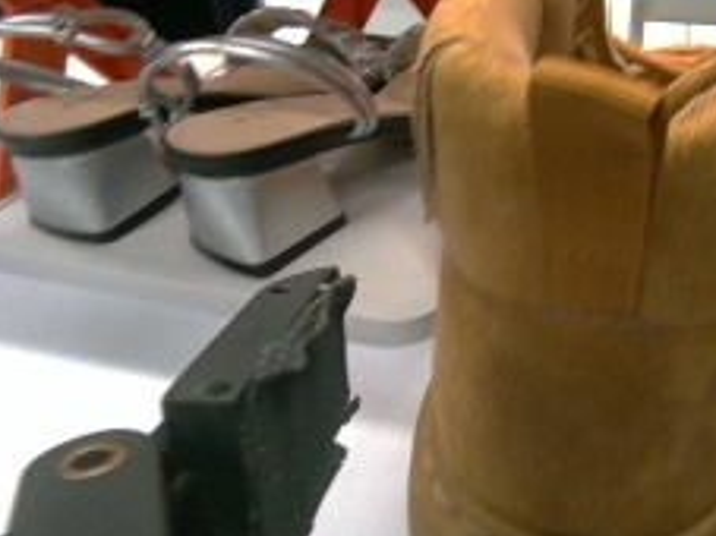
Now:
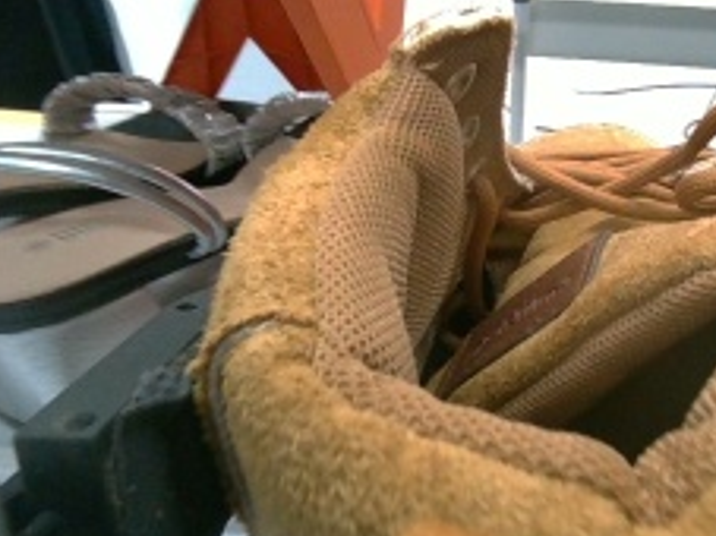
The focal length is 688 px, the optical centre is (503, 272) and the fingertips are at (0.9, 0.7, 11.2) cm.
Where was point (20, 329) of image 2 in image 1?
[228, 176]
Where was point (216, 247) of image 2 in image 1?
[368, 132]
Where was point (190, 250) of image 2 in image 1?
[350, 132]
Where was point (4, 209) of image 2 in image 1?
[205, 105]
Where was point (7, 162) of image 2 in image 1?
[226, 48]
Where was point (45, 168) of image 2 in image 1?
[251, 54]
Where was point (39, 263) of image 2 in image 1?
[241, 131]
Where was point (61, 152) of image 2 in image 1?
[262, 43]
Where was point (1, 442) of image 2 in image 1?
[207, 272]
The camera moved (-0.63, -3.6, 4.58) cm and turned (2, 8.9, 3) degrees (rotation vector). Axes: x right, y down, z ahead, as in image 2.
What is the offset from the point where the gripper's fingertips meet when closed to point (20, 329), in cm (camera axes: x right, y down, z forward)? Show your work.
Match in image 1: (228, 176)
Lens distortion: small
Without the rotation = (228, 176) rotated by (-2, -8.9, -3) degrees = (92, 212)
Parallax in y = 212 - 329 = -117 px
Pixels from centre = 212 - 272 = -60 px
Depth = (focal length * move down - pixels from centre * move ahead) / parallax = (688 * (-3.6) - (-60) * 4.58) / (-117) = (-2476.8 - (-274.8)) / (-117) = -2202 / (-117) = 18.8 cm
Right of the camera = (x - centre x) * depth / focal length = (20 - 503) * 18.8 / 688 = -13.2 cm
Down from the camera = (y - centre y) * depth / focal length = (329 - 272) * 18.8 / 688 = 1.6 cm
Offset = (right, down, depth) - fingertips = (-13.2, 1.6, 18.8) - (0.9, 0.7, 11.2) = (-14.1, 0.9, 7.6) cm
Between the fingers? no
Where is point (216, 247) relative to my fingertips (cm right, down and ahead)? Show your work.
Match in image 1: (368, 132)
Lens distortion: small
Without the rotation = (368, 132) rotated by (-2, -8.9, -3) degrees = (247, 162)
Parallax in y = 162 - 247 = -85 px
Pixels from centre = 162 - 272 = -110 px
Depth = (focal length * move down - pixels from centre * move ahead) / parallax = (688 * (-3.6) - (-110) * 4.58) / (-85) = (-2476.8 - (-503.8)) / (-85) = -1973 / (-85) = 23.2 cm
Right of the camera = (x - centre x) * depth / focal length = (216 - 503) * 23.2 / 688 = -9.7 cm
Down from the camera = (y - centre y) * depth / focal length = (247 - 272) * 23.2 / 688 = -0.8 cm
Offset = (right, down, depth) - fingertips = (-9.7, -0.8, 23.2) - (0.9, 0.7, 11.2) = (-10.6, -1.5, 12.0) cm
Between the fingers? no
